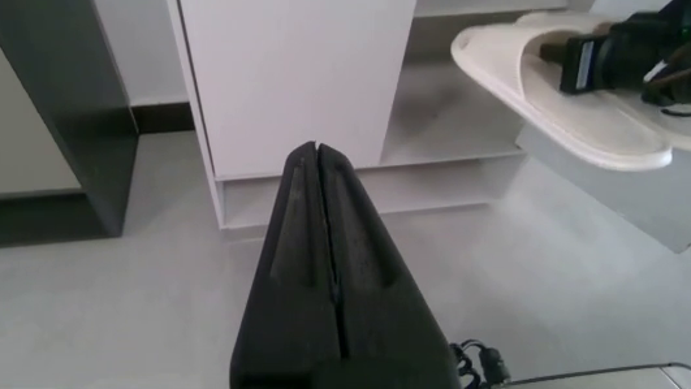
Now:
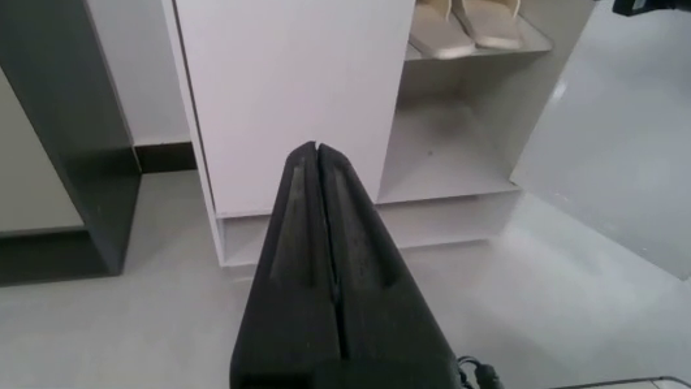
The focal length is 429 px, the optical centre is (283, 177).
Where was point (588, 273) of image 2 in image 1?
[589, 238]
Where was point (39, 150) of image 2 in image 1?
[32, 108]
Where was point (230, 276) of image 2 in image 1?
[230, 238]
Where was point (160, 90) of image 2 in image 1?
[157, 48]
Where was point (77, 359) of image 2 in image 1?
[79, 319]
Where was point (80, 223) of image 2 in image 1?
[77, 185]
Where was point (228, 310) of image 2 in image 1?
[228, 272]
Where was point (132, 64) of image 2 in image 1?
[127, 20]
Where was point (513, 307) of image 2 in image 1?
[512, 271]
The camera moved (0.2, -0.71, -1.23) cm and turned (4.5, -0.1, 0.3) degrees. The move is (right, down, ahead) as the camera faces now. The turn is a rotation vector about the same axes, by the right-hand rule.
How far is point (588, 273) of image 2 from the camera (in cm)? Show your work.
Same point in image 1: (589, 238)
Lens distortion: small
Without the rotation = (589, 238) rotated by (-4.5, 0.1, -0.3) degrees = (595, 271)
Disparity in x = 595 − 588 = 7 px, too small to triangulate
Estimated depth ≈ 75.9 cm
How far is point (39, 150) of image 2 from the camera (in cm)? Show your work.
Same point in image 1: (32, 108)
Lens distortion: small
Without the rotation = (32, 108) rotated by (-4.5, 0.1, -0.3) degrees = (35, 144)
Disparity in y = 144 − 150 = -6 px, too small to triangulate
Estimated depth ≈ 54.4 cm
